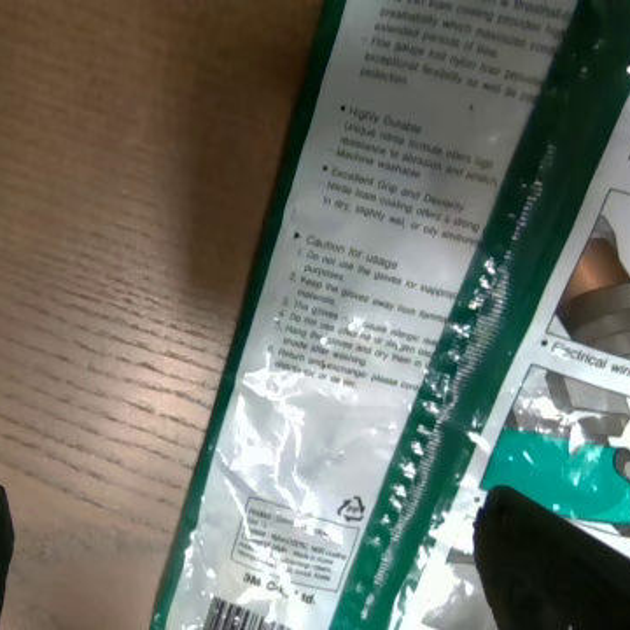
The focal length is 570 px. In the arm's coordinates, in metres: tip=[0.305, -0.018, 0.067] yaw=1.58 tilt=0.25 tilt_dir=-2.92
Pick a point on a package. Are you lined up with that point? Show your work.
Package: at (520, 277)
Spot straight below the gripper: (249, 381)
Error right in the image ≈ 0.070 m
Error up in the image ≈ 0.032 m
Image right, in the arm's axes = (cos(yaw), sin(yaw)) = (cos(1.58), sin(1.58)) = (-0.009, 1.000)
Image up, in the arm's axes = (-sin(yaw), cos(yaw)) = (-1.000, -0.009)
Move = error right × image right + error up × image up = 0.070 × (-0.009, 1.000) + 0.032 × (-1.000, -0.009) = (-0.033, 0.070) m
Goal = tip + move = (0.305, -0.018) + (-0.033, 0.070) = (0.272, 0.052) m
Length of the move = √((-0.033)² + 0.070²) = 0.077 m
Lined up (within 0.02 m)? 0.077 ≥ 0.02, so no
